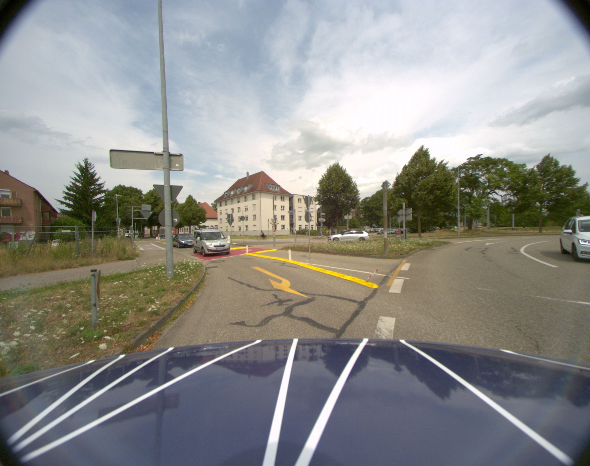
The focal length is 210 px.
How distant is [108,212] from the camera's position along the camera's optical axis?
4945 cm

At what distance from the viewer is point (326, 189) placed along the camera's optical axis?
3112 centimetres

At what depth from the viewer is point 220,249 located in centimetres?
1354

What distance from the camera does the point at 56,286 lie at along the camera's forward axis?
6.81 metres

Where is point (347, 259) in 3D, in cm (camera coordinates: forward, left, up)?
(1137, -279, -135)

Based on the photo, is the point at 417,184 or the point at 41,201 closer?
the point at 417,184

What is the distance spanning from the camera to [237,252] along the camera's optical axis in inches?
654

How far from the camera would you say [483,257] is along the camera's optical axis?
11.0 metres

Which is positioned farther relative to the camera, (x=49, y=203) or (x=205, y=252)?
(x=49, y=203)

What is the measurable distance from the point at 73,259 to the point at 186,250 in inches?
377

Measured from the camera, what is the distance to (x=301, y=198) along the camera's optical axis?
6429 cm

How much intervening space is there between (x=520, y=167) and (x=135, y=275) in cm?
4830

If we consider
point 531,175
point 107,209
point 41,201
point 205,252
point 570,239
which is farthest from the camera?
point 107,209

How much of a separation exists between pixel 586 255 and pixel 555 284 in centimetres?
326

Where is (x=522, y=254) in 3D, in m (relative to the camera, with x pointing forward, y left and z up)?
(11.39, -12.44, -1.07)

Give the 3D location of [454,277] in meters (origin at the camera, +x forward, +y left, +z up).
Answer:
(6.98, -5.33, -1.40)

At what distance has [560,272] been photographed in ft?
23.0

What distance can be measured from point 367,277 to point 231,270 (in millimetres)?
5718

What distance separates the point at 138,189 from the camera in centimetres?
7360

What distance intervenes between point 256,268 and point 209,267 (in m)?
2.70

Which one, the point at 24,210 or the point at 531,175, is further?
the point at 24,210

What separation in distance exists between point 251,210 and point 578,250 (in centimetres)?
5385

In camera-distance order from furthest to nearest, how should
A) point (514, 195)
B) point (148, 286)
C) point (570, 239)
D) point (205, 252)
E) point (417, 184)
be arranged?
point (514, 195) → point (417, 184) → point (205, 252) → point (570, 239) → point (148, 286)
